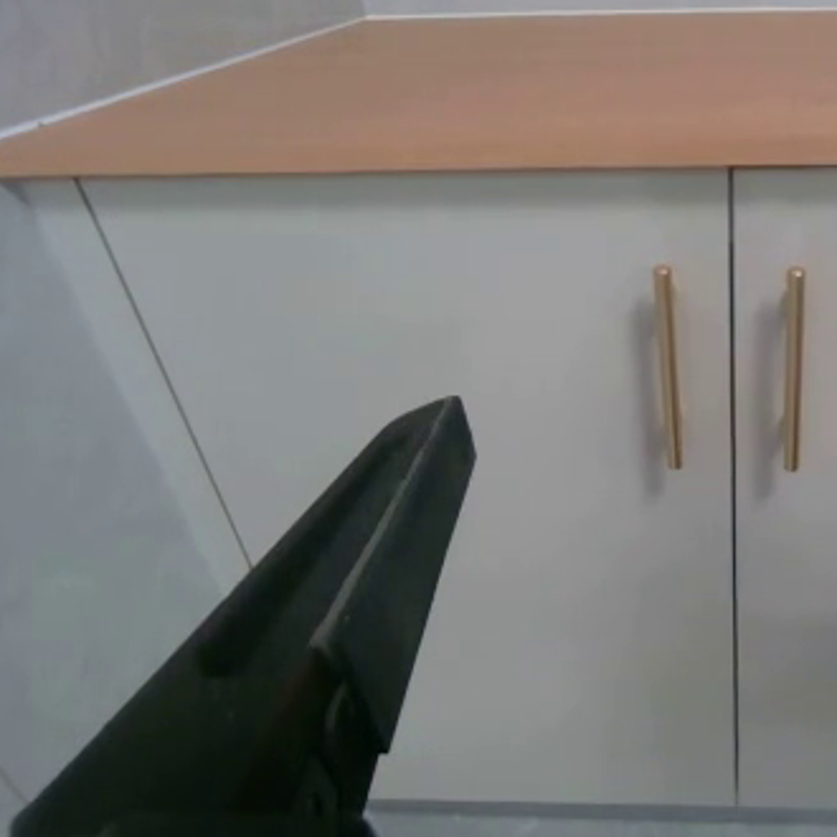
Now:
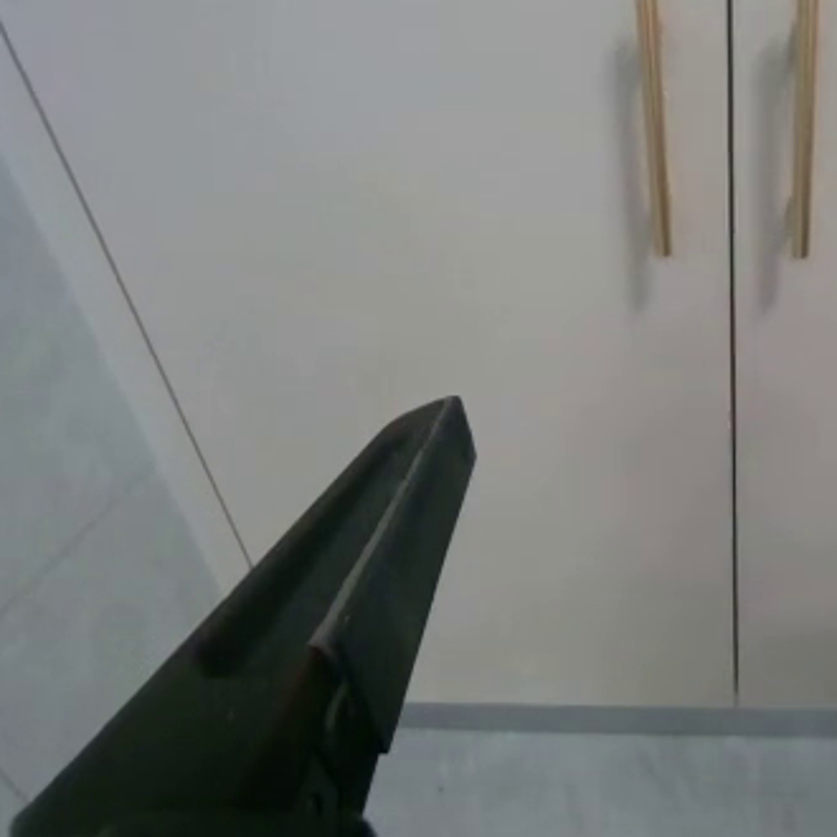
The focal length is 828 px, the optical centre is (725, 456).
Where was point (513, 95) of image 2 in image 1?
[547, 340]
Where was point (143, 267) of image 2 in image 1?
[224, 461]
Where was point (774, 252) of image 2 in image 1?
[770, 456]
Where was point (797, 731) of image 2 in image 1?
[791, 818]
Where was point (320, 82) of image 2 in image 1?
[384, 329]
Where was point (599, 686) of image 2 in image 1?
[613, 785]
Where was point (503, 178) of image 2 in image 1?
[537, 400]
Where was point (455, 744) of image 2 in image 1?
[481, 829]
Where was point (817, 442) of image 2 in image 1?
[807, 597]
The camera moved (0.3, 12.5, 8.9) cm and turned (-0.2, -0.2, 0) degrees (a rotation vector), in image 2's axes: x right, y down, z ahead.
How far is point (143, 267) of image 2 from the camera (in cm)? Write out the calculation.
Match in image 1: (224, 461)
Lens distortion: too large to triangulate
Depth by eye ≈ 52.8 cm
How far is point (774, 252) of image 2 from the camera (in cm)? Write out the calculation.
Match in image 1: (770, 456)
Lens distortion: small
With the camera's turn undone = (770, 456) rotated by (0.2, 0.2, 0) degrees = (773, 453)
Disparity in y = 453 - 252 = 201 px
Pixels from centre = 453 - 456 = -3 px
Depth = (focal length * move down - pixels from centre * move ahead) / disparity = (828 * 12.5 - (-3) * 8.9) / 201 = (10350 - (-26.7)) / 201 = 10376.7 / 201 = 51.6 cm
